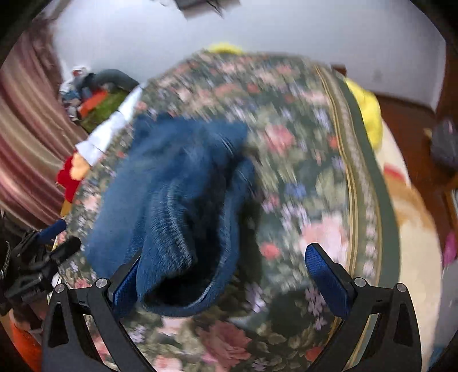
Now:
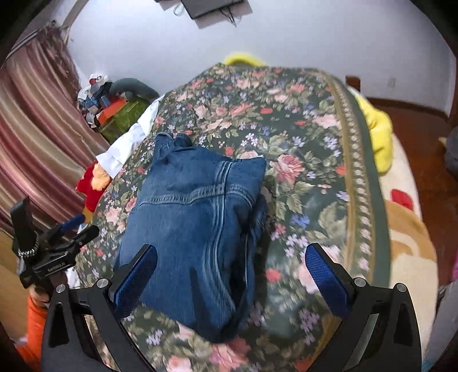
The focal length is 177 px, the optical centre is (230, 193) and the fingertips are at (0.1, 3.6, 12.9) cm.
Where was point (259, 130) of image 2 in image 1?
[246, 105]
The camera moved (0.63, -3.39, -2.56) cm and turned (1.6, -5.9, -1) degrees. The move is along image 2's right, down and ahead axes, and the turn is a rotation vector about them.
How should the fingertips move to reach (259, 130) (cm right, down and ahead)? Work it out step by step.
Match in image 1: (246, 105)
Lens distortion: too large to triangulate
Depth ≈ 32.0 cm
Right of the camera ≈ 5.5 cm
Down from the camera ≈ -12.1 cm
From the fingertips = (right, down, depth) − fingertips = (5.5, -12.1, 32.0) − (0.1, 3.6, 12.9) = (5.4, -15.7, 19.1) cm
Would the fingertips close on that exact spot? no
